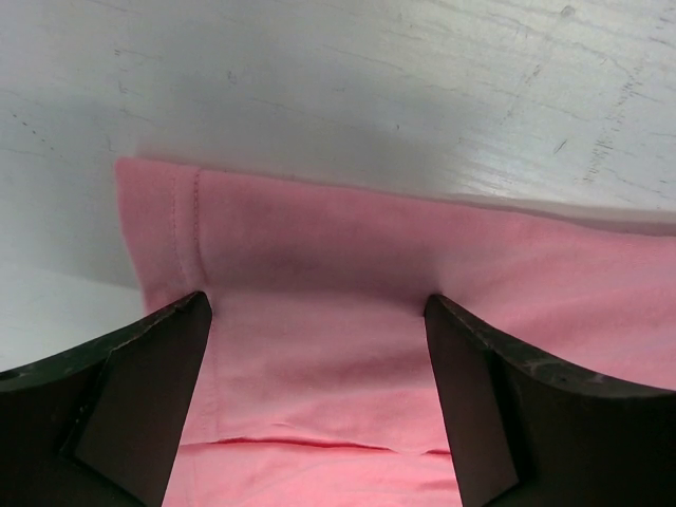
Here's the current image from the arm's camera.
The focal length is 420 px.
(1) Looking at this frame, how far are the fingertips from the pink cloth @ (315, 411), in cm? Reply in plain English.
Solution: The distance separating the pink cloth @ (315, 411) from the fingertips is 5.9 centimetres.
